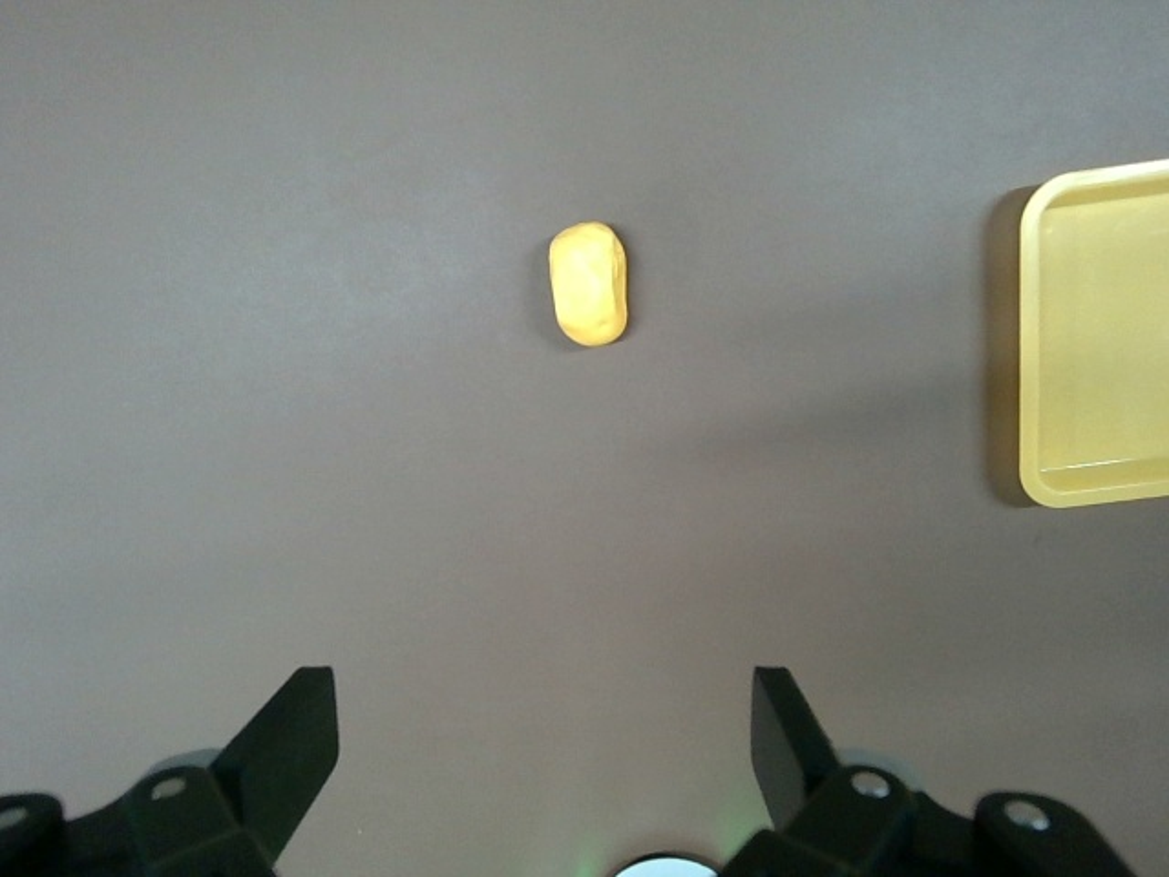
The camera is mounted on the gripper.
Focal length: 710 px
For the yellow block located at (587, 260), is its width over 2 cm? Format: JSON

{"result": true}

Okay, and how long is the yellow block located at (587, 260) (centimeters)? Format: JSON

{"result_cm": 9.0}

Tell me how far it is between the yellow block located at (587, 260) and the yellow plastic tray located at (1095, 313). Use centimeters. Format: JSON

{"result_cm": 40.2}

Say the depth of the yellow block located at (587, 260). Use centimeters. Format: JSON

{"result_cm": 51.7}

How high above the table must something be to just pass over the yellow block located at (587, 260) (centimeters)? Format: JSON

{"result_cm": 4.8}

